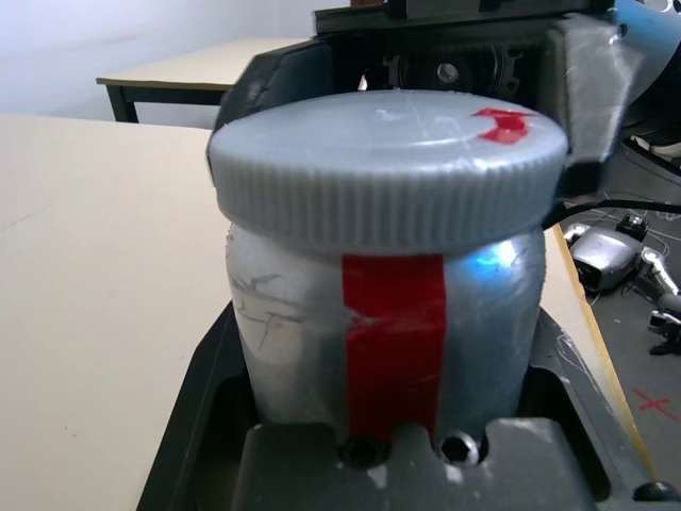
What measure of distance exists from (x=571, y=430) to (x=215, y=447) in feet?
0.201

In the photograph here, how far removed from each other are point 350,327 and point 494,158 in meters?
0.032

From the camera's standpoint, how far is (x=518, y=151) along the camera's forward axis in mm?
58

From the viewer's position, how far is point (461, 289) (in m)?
0.063

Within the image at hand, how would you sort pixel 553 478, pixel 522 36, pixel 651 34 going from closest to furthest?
1. pixel 553 478
2. pixel 522 36
3. pixel 651 34

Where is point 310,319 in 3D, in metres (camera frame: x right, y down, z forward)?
(-0.005, 0.010, 0.065)

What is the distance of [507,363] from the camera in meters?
0.072

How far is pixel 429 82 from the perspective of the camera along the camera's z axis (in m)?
0.139

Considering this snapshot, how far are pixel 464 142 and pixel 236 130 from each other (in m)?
0.038

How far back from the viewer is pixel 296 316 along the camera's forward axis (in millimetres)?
66

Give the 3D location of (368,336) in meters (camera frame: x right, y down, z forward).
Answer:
(0.004, 0.012, 0.064)

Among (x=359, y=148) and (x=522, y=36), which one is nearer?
(x=359, y=148)

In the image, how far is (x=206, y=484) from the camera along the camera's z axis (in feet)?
0.227

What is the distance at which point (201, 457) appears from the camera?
69 millimetres

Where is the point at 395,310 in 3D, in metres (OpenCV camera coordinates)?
(0.008, 0.008, 0.063)

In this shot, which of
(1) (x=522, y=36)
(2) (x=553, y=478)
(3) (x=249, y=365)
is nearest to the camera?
(2) (x=553, y=478)

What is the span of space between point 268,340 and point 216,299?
0.983 feet

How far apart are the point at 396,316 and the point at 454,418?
23 millimetres

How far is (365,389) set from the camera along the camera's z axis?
0.223ft

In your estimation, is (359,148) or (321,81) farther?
(321,81)

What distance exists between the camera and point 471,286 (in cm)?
6.3

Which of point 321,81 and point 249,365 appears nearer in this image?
point 249,365
